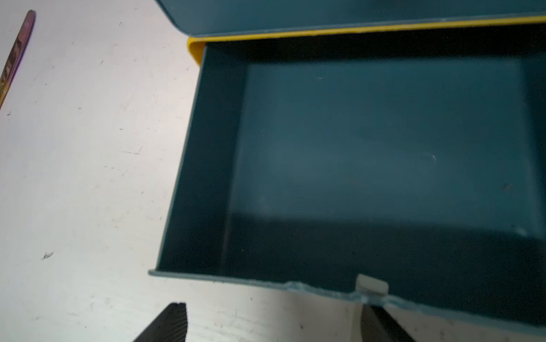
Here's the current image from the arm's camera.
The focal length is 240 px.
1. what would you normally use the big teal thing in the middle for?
it looks like a drawer, so it's normally used for storing small items.
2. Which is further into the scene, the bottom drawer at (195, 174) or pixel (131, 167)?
pixel (131, 167)
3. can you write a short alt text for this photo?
an empty dark teal drawer sits open above a scuffed white surface.
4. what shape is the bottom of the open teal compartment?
rectangular
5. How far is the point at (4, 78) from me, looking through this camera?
283 millimetres
